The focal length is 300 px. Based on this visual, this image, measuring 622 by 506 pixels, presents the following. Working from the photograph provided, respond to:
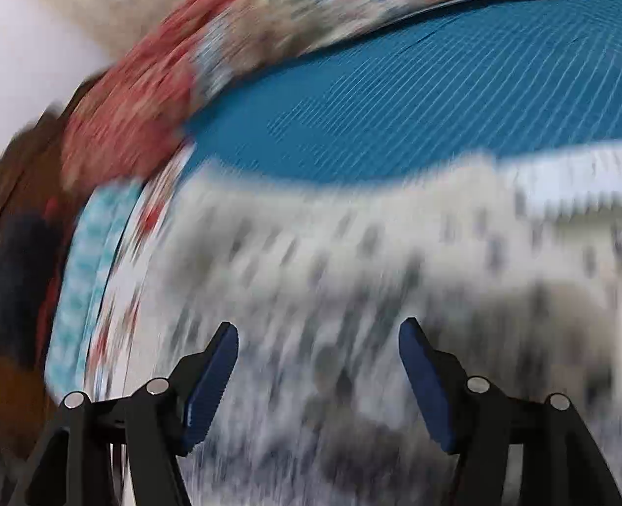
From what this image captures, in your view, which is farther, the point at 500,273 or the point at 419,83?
the point at 419,83

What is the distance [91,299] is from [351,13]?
0.852 metres

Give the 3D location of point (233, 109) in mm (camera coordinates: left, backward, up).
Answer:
(142, -497, 261)

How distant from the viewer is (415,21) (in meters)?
0.292

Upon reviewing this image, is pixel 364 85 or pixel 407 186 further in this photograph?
pixel 364 85

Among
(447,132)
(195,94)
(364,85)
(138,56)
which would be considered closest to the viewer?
(447,132)

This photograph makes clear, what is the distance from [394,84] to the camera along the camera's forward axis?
284mm

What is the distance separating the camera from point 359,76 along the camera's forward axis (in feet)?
1.064

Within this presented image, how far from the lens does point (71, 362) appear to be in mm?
575

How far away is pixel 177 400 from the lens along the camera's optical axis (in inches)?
2.83

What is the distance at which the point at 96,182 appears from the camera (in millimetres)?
728

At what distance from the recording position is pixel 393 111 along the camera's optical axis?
27.4 centimetres

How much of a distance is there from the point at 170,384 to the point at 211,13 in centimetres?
87.3

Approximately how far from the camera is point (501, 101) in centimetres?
20.1

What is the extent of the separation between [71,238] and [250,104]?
25.32 inches

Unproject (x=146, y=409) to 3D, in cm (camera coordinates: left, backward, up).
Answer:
(4.4, -6.4, -4.2)

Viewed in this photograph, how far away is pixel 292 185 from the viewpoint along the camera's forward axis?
1.072 ft

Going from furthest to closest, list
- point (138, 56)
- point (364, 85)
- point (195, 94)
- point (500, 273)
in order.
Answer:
point (138, 56), point (195, 94), point (364, 85), point (500, 273)

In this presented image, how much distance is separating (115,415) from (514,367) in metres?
0.185

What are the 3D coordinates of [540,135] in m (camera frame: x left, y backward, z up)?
(-0.177, -0.171, 0.091)

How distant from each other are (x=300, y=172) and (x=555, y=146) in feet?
0.839

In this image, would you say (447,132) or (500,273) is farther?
(447,132)

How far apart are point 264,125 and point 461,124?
0.926 ft
